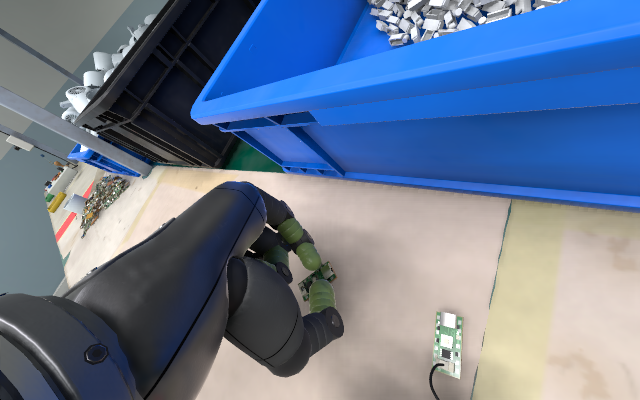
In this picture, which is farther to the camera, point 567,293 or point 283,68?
point 283,68

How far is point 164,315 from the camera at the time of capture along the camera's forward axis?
66 millimetres

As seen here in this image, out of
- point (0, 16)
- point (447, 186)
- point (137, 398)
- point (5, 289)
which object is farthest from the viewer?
point (5, 289)

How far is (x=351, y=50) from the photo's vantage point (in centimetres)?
32.6

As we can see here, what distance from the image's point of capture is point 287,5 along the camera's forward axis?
266mm

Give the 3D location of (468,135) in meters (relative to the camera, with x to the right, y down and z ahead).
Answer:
(0.071, -0.031, 0.124)

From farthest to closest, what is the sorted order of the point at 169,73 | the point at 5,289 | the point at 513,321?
the point at 5,289
the point at 169,73
the point at 513,321

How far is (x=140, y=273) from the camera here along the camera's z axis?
7.0 cm

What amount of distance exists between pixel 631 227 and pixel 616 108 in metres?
0.072

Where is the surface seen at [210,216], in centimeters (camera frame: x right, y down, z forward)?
(-4.3, 0.6, 10.2)

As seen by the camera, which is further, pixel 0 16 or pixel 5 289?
pixel 5 289

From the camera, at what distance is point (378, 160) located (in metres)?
0.185

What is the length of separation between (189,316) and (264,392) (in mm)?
160

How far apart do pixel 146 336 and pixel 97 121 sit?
450 millimetres

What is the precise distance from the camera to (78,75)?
2939 mm

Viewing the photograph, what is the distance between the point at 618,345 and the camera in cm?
10.7

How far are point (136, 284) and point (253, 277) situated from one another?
37mm

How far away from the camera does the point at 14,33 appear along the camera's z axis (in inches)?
101.40

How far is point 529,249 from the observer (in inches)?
5.43

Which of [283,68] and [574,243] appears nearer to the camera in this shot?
[574,243]

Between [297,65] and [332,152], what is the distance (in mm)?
140

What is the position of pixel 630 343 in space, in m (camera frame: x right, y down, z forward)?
(0.125, 0.058, 0.105)

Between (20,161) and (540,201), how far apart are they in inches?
162.35
